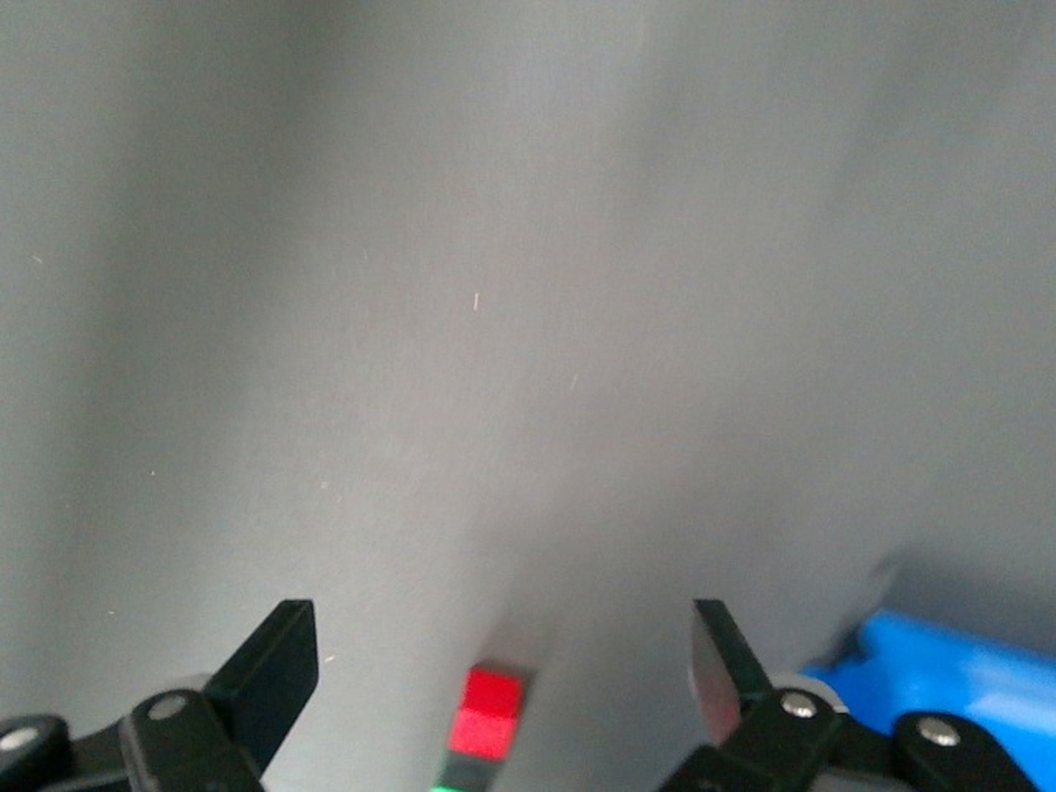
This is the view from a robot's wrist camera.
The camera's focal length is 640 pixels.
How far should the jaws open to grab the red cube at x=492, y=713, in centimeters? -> About 3.7 cm across.
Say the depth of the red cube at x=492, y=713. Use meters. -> 0.392 m.
